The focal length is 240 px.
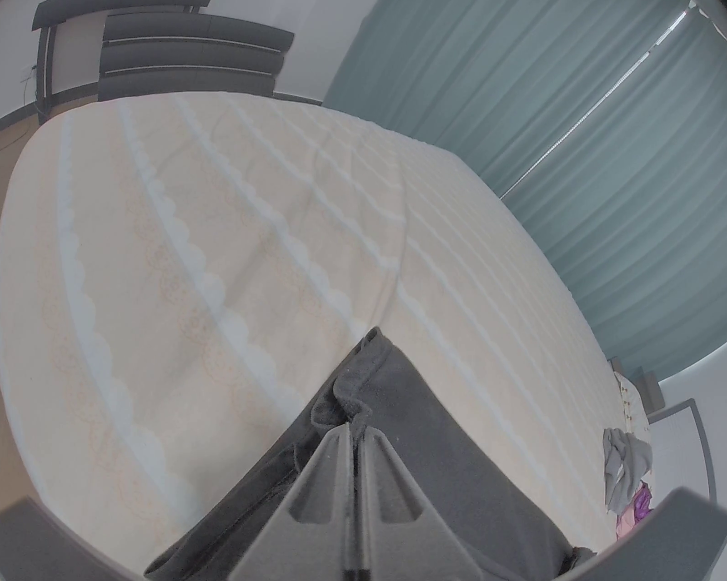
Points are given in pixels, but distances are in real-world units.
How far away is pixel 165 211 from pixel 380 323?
0.194m

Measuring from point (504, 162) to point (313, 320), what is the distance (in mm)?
1538

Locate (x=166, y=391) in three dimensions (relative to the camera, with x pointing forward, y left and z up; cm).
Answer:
(9.2, 10.2, -5.0)

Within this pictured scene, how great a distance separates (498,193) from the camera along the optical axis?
1264 millimetres

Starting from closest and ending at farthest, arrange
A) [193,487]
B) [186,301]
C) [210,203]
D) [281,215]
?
[193,487] → [186,301] → [210,203] → [281,215]

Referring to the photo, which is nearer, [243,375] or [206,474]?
[206,474]

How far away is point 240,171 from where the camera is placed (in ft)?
0.696

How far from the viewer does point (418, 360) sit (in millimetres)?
193

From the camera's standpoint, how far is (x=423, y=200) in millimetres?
395

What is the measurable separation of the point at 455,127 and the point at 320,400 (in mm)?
1669

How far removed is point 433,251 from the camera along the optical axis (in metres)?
0.307

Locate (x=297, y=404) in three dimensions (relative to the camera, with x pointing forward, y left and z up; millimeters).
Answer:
(127, 39, -67)

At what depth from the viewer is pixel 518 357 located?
290 millimetres

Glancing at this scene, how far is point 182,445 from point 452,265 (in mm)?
335

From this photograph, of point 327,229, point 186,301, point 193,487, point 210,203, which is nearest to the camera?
point 193,487

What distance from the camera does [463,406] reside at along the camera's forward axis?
0.190 metres

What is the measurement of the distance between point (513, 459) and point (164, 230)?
0.375 m

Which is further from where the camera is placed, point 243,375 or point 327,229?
point 327,229

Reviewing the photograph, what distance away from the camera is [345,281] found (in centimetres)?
19.8

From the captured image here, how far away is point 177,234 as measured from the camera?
14.0 cm

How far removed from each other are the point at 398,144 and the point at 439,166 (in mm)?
165

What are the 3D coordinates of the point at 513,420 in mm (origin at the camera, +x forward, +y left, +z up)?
(215, -171, -143)

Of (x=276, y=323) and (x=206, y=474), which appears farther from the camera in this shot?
(x=276, y=323)
